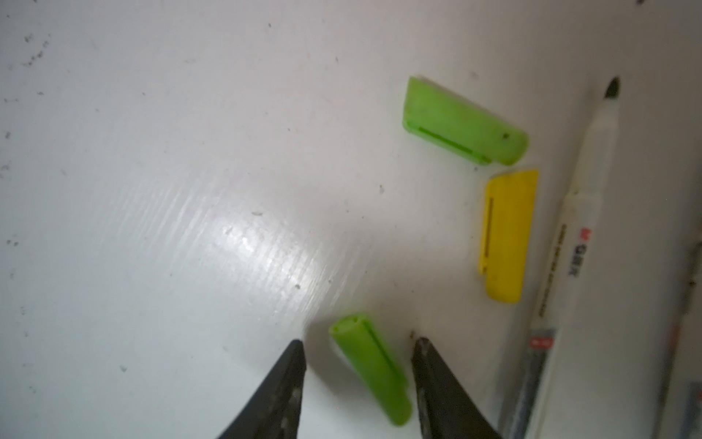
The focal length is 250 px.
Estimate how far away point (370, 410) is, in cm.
10.2
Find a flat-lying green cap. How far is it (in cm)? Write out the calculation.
Location: (370, 368)
Endpoints: (343, 318), (410, 413)
Span in the image = √((410 − 343)² + (413 − 318)²) = 116 px
Real span ≈ 4.5 cm
Depth = focal length × real span ÷ span in the image = 250 × 4.5 ÷ 116 = 9.7 cm
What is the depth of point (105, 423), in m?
0.109
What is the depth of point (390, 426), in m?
0.102
